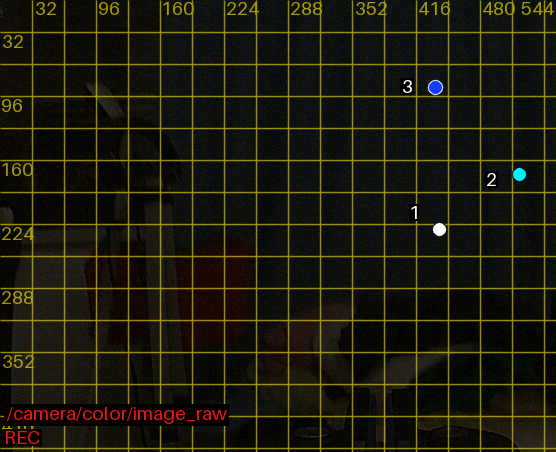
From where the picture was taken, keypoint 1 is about 1.7 m away.
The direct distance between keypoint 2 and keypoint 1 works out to 0.3 m.
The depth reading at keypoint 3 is 1.6 m.
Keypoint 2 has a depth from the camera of 1.7 m.
